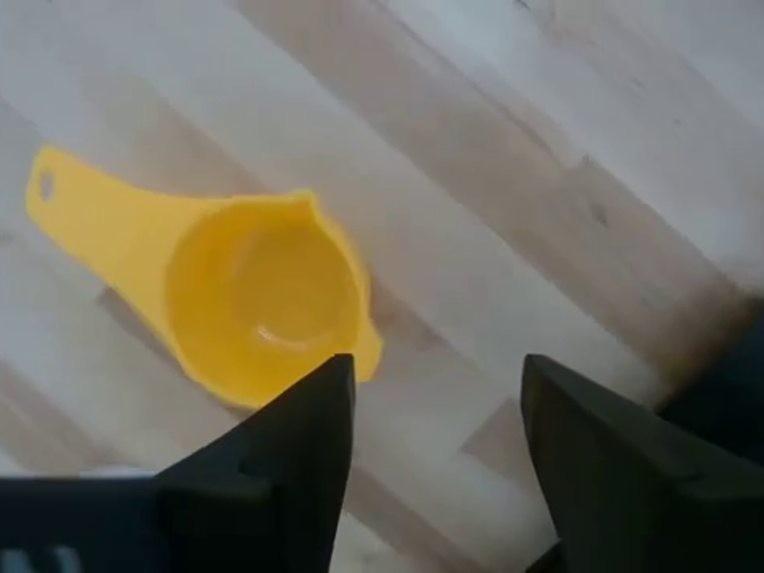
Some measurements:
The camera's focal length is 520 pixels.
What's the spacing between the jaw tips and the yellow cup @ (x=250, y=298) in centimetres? 12.0 cm
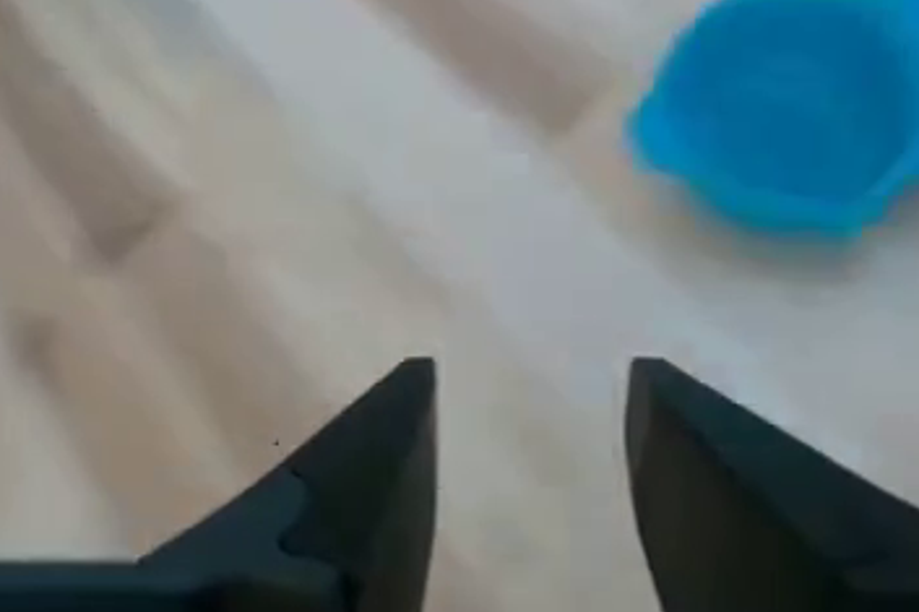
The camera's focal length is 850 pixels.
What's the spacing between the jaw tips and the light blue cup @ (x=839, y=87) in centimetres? 13.7 cm
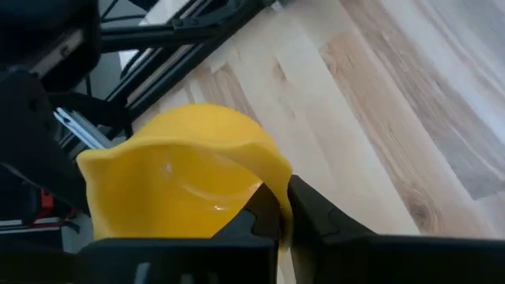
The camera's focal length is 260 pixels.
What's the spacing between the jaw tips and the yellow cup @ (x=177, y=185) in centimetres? 5.0 cm
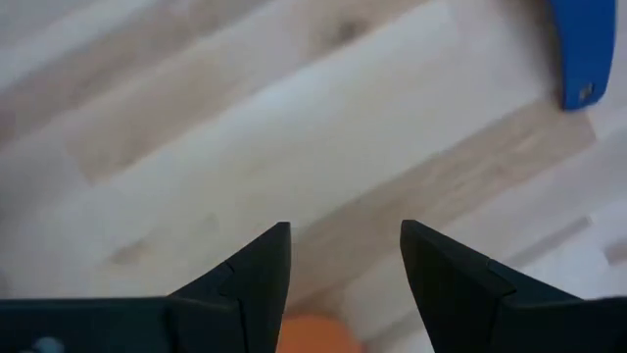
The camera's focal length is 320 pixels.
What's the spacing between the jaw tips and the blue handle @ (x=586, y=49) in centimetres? 20.3 cm
